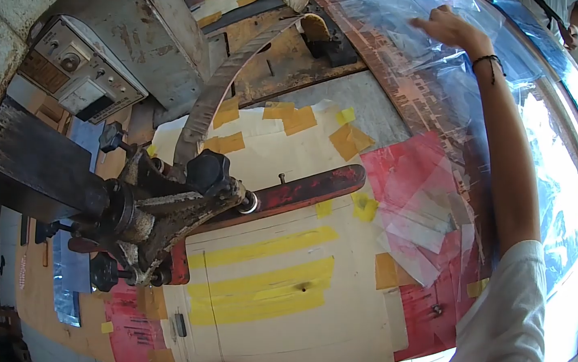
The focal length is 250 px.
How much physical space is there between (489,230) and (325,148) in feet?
0.874

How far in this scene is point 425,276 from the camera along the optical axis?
0.263 metres

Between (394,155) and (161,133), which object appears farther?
(161,133)

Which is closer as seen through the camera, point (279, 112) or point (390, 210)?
point (390, 210)

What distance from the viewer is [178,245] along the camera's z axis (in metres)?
0.288

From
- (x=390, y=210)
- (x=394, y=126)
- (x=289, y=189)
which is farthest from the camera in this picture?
(x=394, y=126)

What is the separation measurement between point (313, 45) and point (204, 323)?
1.614 ft

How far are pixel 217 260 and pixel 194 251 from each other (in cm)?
4.0

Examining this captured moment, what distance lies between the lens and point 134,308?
31.5cm

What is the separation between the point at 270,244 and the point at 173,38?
33.5cm

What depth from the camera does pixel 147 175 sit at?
24.3 centimetres

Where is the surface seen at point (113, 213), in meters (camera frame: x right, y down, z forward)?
(-0.160, 0.034, 0.187)

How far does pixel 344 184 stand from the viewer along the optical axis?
0.264 meters

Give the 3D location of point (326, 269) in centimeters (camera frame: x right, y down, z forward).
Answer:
(4.8, 10.9, 29.2)

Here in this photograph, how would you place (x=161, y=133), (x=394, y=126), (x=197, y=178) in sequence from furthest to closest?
(x=161, y=133)
(x=394, y=126)
(x=197, y=178)

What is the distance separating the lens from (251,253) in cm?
31.7

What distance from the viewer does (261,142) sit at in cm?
37.1

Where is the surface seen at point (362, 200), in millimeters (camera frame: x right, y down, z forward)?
(96, 26, 315)

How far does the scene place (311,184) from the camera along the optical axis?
0.873 ft

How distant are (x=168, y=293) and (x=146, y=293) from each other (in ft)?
0.149

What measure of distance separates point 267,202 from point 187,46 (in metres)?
0.300

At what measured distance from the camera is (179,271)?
10.53 inches
